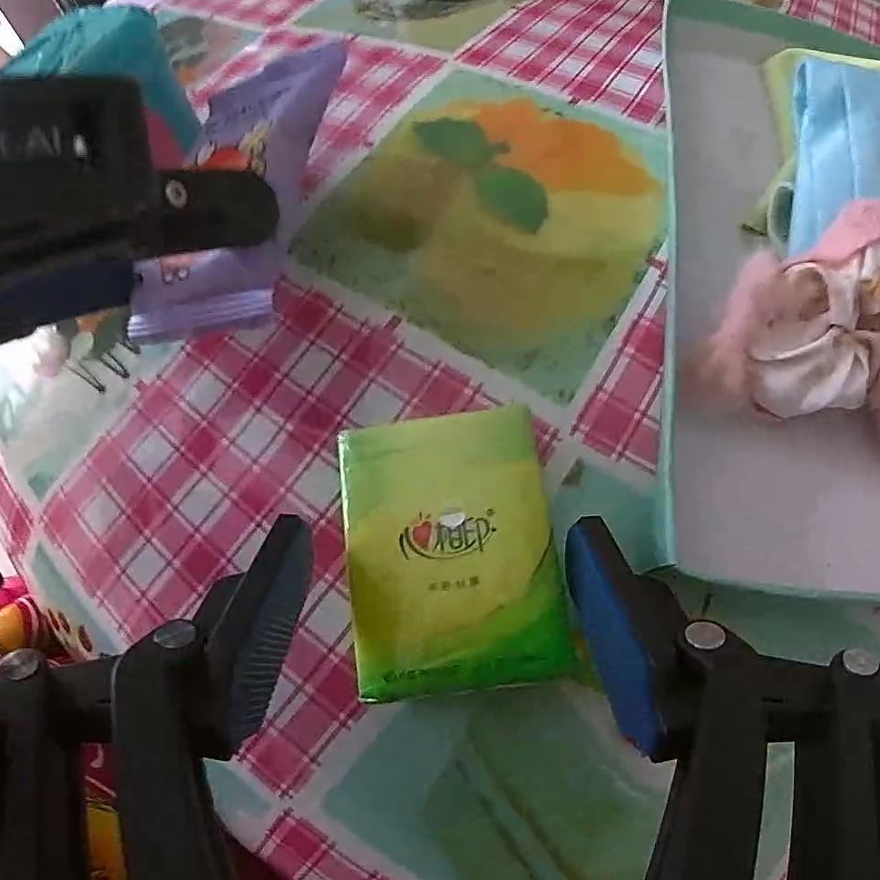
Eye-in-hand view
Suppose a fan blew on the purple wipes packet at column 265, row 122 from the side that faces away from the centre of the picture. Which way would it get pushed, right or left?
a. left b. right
b
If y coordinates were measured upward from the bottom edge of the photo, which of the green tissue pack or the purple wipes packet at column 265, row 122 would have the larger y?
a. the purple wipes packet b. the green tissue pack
a
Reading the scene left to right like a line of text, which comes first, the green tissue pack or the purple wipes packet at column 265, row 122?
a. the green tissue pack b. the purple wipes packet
b
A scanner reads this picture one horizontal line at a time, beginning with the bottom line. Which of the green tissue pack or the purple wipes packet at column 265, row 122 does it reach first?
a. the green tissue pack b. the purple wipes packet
a
